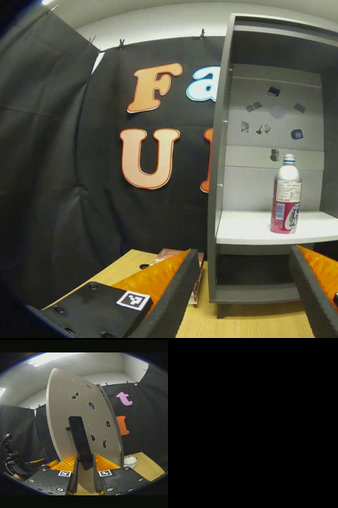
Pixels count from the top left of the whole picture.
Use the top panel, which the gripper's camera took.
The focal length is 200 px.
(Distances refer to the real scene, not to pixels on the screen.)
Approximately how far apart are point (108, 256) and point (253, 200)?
90.4 centimetres

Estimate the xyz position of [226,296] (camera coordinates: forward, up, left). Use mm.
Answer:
(377, -373, -109)

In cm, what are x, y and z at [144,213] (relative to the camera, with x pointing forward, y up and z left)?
(93.0, -24.6, 13.2)

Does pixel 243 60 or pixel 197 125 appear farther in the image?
pixel 197 125

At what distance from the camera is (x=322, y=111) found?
517 mm

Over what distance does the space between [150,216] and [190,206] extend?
0.214m

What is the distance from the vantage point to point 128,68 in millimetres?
983

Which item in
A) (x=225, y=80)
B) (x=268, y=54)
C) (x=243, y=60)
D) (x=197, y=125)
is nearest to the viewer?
(x=225, y=80)

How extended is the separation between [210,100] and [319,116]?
19.59 inches

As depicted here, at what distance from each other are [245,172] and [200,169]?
0.252 m

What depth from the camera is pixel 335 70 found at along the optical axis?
1.225 feet

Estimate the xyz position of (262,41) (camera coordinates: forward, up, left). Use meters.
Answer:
(0.397, 0.429, -0.229)

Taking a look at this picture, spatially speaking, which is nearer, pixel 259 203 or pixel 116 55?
pixel 259 203

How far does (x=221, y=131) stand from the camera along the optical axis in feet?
1.158

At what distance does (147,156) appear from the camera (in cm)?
91.9

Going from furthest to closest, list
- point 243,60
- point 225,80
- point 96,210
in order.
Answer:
point 96,210 > point 243,60 > point 225,80

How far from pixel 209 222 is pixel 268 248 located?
0.395 meters

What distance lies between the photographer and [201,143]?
838 mm

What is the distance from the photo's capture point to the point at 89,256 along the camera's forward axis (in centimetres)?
95.1

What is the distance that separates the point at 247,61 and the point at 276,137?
36.0 cm

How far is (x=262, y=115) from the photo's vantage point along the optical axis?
1.963 ft

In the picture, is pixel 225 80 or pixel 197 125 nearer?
pixel 225 80

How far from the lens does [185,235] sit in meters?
0.874
